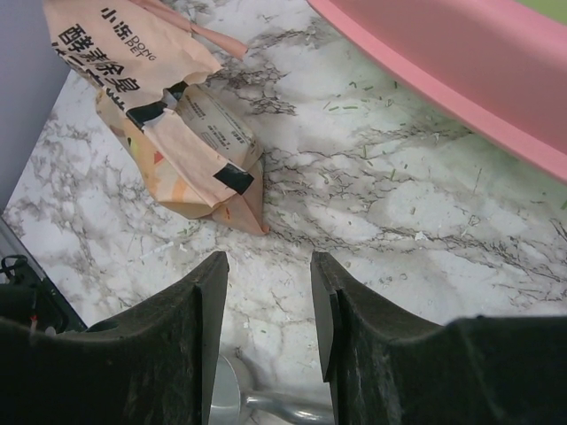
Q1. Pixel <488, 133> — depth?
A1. 21.1 centimetres

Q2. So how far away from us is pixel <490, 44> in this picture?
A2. 17.6 centimetres

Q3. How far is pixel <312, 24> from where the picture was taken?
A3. 40.4 centimetres

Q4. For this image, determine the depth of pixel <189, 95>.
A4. 33.7 centimetres

